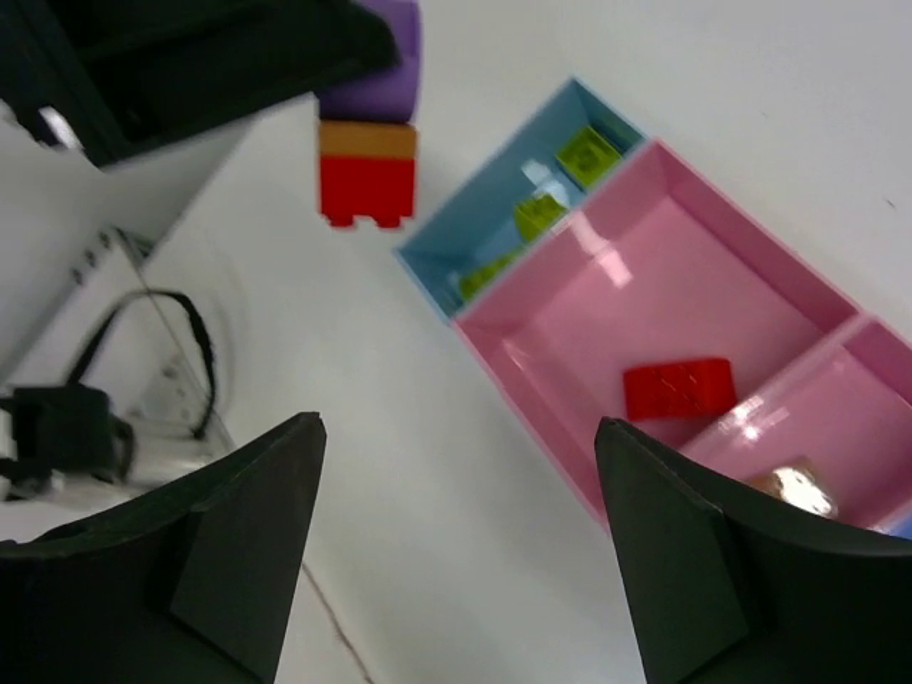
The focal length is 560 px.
If one sentence says the red lego near 694,388 is not left of centre and another says the red lego near 694,388 is not right of centre, which sentence is correct, the second or the first?
1) the second
2) the first
=> 2
Would the test x < width / 2 evaluate to true for the red lego near 694,388?
1) yes
2) no
=> 2
